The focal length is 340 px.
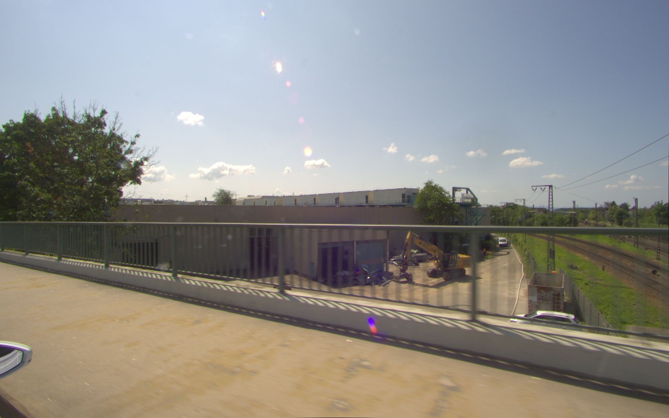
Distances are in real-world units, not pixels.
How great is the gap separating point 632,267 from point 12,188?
79.4 m

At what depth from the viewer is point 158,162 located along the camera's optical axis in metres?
19.8

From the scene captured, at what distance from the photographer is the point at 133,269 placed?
676cm

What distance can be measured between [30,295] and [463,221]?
6897 cm

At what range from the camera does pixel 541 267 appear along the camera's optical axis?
2049 inches

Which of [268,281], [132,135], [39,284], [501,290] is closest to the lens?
[39,284]

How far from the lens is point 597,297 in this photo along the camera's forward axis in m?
35.8

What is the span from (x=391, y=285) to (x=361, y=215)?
73.6 feet

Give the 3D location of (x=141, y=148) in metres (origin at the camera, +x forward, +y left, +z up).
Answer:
(18.54, 10.50, 3.47)

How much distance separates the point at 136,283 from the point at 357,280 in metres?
36.7

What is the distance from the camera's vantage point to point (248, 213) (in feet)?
164

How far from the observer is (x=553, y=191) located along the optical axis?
48.2 metres

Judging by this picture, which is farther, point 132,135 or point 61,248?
point 132,135

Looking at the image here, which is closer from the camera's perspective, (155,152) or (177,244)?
(177,244)

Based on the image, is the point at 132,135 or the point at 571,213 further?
the point at 571,213

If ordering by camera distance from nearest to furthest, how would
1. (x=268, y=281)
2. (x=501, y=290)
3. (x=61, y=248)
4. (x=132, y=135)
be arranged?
(x=61, y=248), (x=132, y=135), (x=501, y=290), (x=268, y=281)

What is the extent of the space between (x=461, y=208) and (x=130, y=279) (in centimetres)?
7911

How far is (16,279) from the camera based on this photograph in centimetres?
721

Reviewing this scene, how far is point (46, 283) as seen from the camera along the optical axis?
6.79 meters

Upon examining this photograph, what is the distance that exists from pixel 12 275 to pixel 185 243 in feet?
17.7

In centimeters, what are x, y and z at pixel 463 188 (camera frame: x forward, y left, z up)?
(7595, -2849, 567)

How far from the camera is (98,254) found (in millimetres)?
7643

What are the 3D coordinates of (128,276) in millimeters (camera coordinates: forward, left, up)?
(6467, 3909, -1118)
